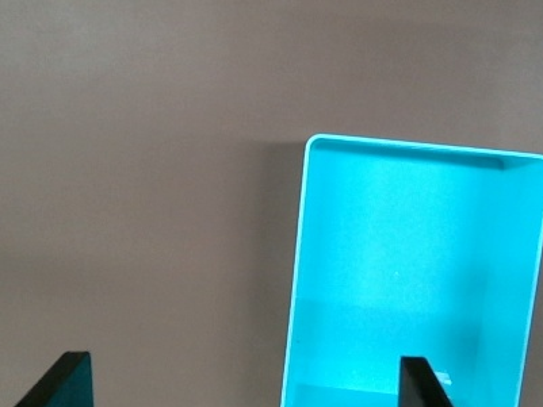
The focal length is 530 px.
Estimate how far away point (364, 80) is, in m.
0.59
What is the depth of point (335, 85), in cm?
59.7
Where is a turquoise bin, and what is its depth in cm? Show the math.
Location: (421, 234)
Opposite edges: (293, 285), (532, 308)
Size in pixels = sqrt((532 - 293)**2 + (308 - 285)**2) = 240 px
Real size ~ 25.9 cm
Distance from the camera = focal length * real size / size in pixels = 530 * 25.9 / 240 = 57.2 cm
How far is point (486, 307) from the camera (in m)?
0.62
